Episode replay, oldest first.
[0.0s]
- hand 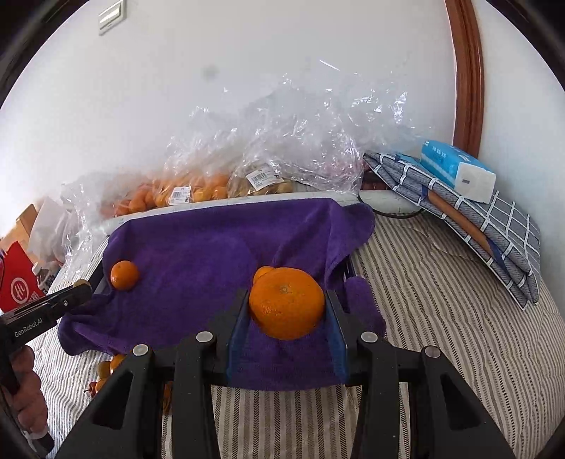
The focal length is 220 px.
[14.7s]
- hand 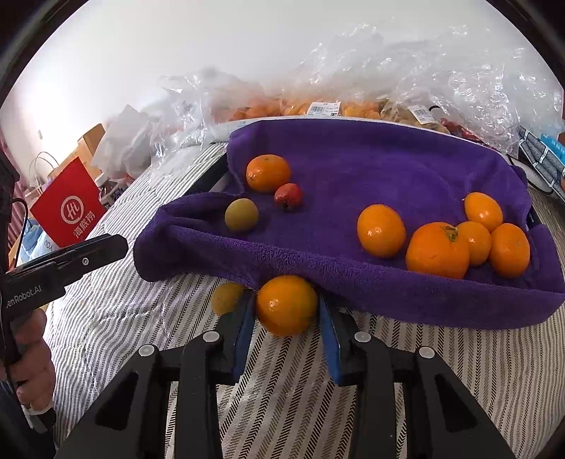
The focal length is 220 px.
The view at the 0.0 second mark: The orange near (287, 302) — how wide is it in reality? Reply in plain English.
Best guess: 3.9 centimeters.
